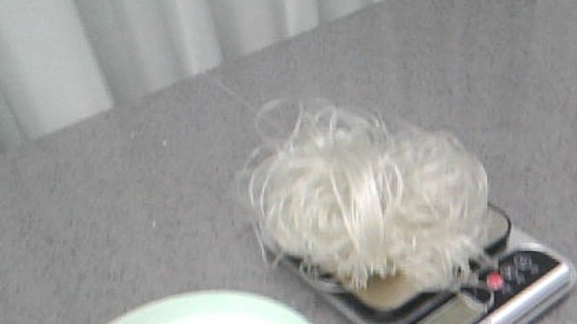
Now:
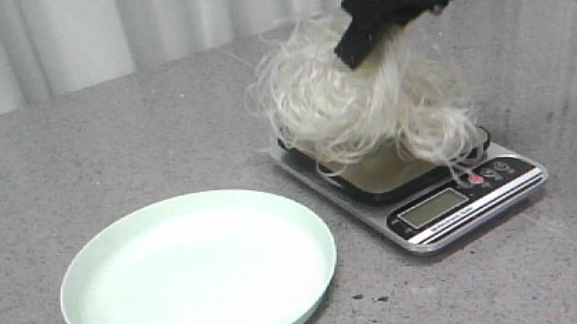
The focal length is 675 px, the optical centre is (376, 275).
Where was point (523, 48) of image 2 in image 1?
[544, 79]
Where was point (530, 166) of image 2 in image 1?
[556, 262]
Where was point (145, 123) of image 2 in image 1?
[126, 181]
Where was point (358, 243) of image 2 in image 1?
out of view
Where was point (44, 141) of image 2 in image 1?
[14, 205]
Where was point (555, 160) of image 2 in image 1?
out of view
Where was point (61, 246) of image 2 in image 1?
out of view
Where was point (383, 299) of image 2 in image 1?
out of view
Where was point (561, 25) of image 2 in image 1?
out of view
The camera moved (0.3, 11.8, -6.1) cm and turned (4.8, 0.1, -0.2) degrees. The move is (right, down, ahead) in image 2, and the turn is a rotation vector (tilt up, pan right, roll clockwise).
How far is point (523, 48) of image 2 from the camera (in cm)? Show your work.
In image 1: (544, 79)
Lens distortion: small
Without the rotation = (544, 79) rotated by (-4.8, -0.1, 0.2) degrees = (540, 140)
Shift in y = 140 - 48 = 92 px
Pixels from centre = 140 - 275 = -135 px
Depth = (focal length × move down - pixels from centre × move ahead) / shift = (675 × 11.8 - (-135) × (-6.1)) / 92 = (7965 - 823.5) / 92 = 7141.5 / 92 = 77.6 cm
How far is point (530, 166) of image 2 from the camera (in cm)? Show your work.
In image 1: (556, 262)
Lens distortion: small
Without the rotation = (556, 262) rotated by (-4.8, -0.1, 0.2) degrees = (555, 319)
Shift in y = 319 - 166 = 153 px
Pixels from centre = 319 - 275 = 44 px
Depth = (focal length × move down - pixels from centre × move ahead) / shift = (675 × 11.8 - 44 × (-6.1)) / 153 = (7965 - (-268.4)) / 153 = 8233.4 / 153 = 53.8 cm
